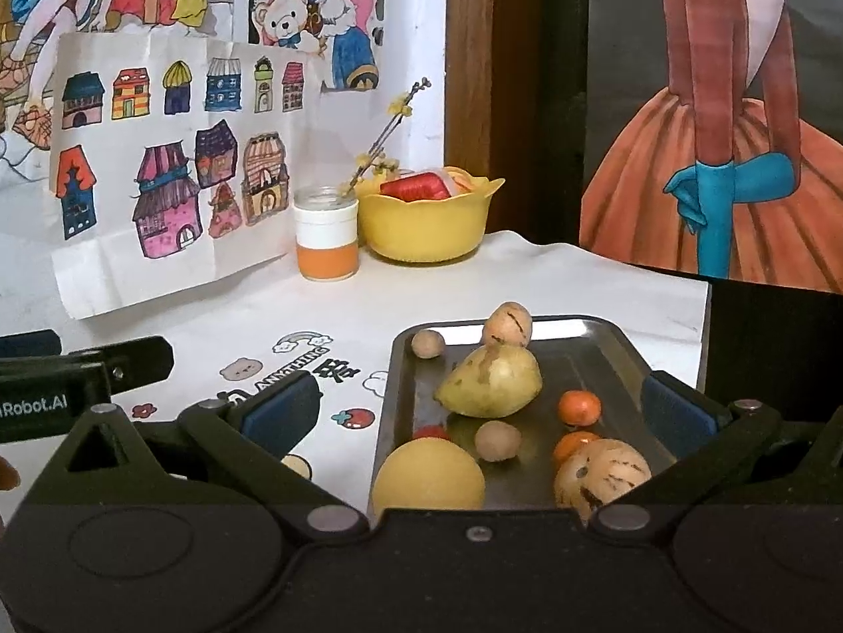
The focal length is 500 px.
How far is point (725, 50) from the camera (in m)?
0.76
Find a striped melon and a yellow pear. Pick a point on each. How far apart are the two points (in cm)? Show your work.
Striped melon: at (507, 324), depth ≈ 41.1 cm
Yellow pear: at (490, 381), depth ≈ 32.3 cm
Offset in the image plane ≈ 3.0 cm
Depth offset = 41.1 - 32.3 = 8.8 cm
Straight-line distance = sqrt(offset in the image plane^2 + depth offset^2) = sqrt(3.0^2 + 8.8^2) = 9.3 cm
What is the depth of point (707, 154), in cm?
82.7
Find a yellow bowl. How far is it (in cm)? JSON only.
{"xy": [430, 227], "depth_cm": 61.4}
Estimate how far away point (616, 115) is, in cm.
87.4
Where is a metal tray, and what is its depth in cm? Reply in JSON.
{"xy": [614, 341], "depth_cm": 42.4}
